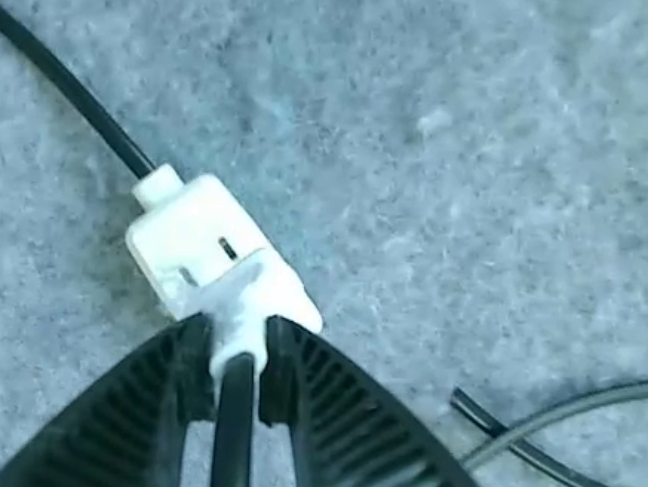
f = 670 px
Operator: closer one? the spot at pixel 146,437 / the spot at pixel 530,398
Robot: the spot at pixel 146,437
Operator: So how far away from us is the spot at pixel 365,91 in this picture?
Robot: 18 centimeters
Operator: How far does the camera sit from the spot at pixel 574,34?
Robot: 19 centimeters
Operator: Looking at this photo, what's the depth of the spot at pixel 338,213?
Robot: 18 centimeters
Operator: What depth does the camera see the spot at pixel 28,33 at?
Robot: 17 centimeters
